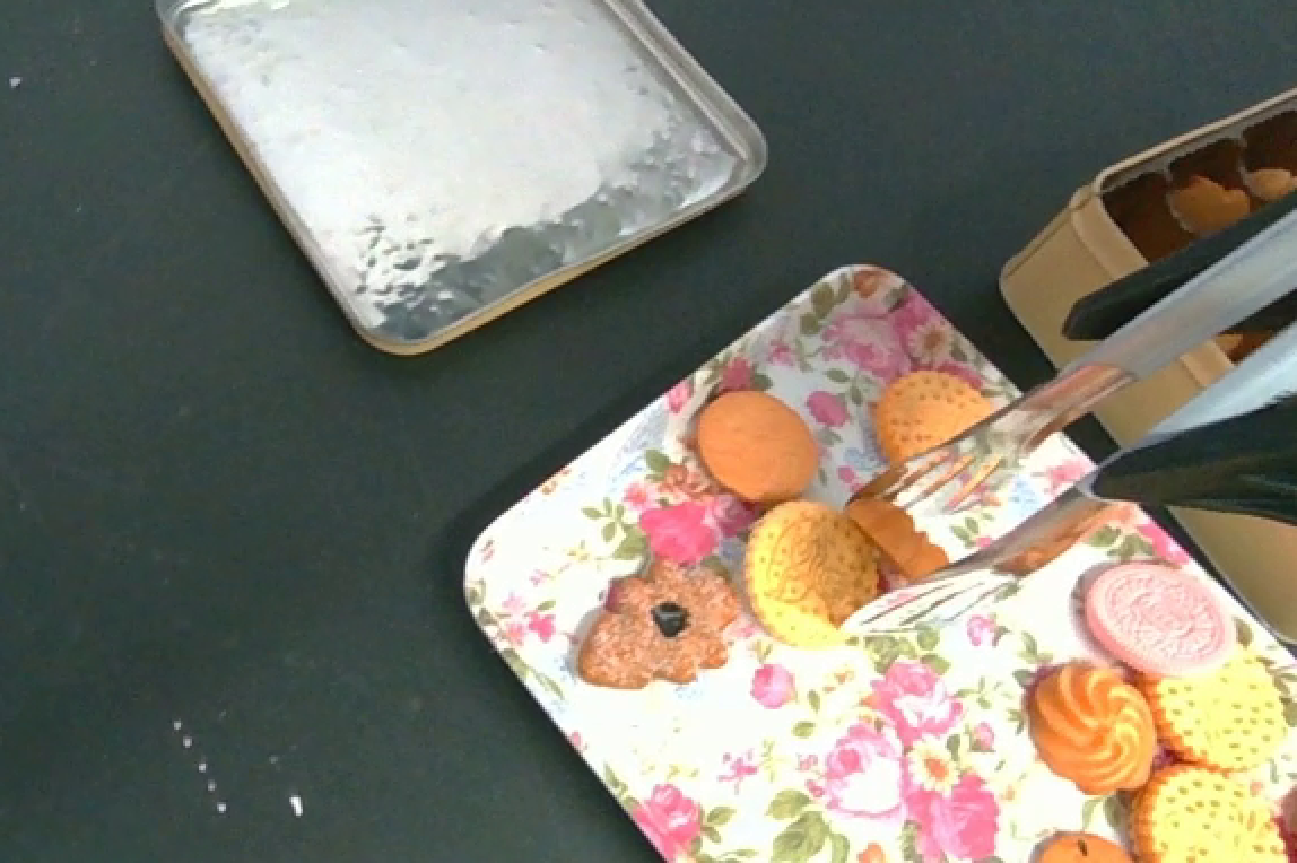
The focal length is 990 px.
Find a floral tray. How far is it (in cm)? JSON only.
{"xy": [828, 778], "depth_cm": 30.1}
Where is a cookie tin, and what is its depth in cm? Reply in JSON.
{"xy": [482, 129], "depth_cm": 38.5}
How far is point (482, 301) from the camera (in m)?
0.353
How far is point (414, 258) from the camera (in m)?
0.356
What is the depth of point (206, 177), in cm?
35.9
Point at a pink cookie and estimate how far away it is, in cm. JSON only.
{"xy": [1155, 620], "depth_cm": 32.7}
